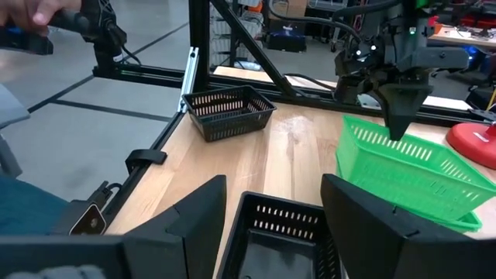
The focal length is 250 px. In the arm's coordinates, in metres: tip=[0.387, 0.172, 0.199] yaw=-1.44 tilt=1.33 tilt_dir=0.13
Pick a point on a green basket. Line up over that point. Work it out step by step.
Green basket: at (411, 170)
Spot straight below the gripper: below the picture
Error right in the picture ≈ 0.169 m
Error up in the picture ≈ 0.129 m
Picture right, in the arm's axes = (cos(yaw), sin(yaw)) = (cos(-1.44), sin(-1.44)) = (0.130, -0.991)
Picture up, in the arm's axes = (-sin(yaw), cos(yaw)) = (0.991, 0.130)
Move = error right * picture right + error up * picture up = 0.169 * (0.130, -0.991) + 0.129 * (0.991, 0.130) = (0.150, -0.151) m
Goal = tip + move = (0.387, 0.172) + (0.150, -0.151) = (0.537, 0.021) m
Distance to move = sqrt(0.150^2 + (-0.151)^2) = 0.213 m
Lined up to begin with (within 0.02 m)? 0.213 >= 0.02, so no
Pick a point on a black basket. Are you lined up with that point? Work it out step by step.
Black basket: at (215, 105)
Spot straight below the gripper: below the picture
Error right in the picture ≈ -0.074 m
Error up in the picture ≈ 0.400 m
Picture right, in the arm's axes = (cos(yaw), sin(yaw)) = (cos(-1.44), sin(-1.44)) = (0.130, -0.991)
Picture up, in the arm's axes = (-sin(yaw), cos(yaw)) = (0.991, 0.130)
Move = error right * picture right + error up * picture up = -0.074 * (0.130, -0.991) + 0.400 * (0.991, 0.130) = (0.387, 0.125) m
Goal = tip + move = (0.387, 0.172) + (0.387, 0.125) = (0.774, 0.297) m
Distance to move = sqrt(0.387^2 + 0.125^2) = 0.407 m
Lined up (within 0.02 m)? 0.407 >= 0.02, so no
